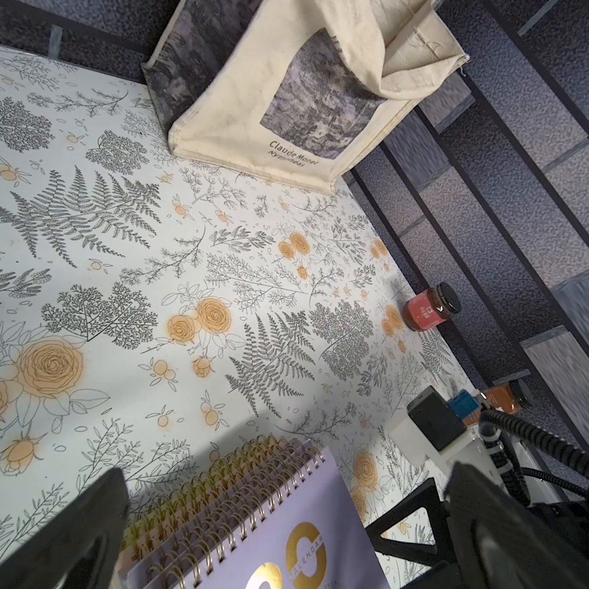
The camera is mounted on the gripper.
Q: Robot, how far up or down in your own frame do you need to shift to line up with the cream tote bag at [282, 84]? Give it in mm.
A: A correction of 119 mm up.
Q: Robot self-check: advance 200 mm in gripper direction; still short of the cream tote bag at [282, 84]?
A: Yes.
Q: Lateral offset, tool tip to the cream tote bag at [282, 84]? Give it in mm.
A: 4 mm to the left, approximately.
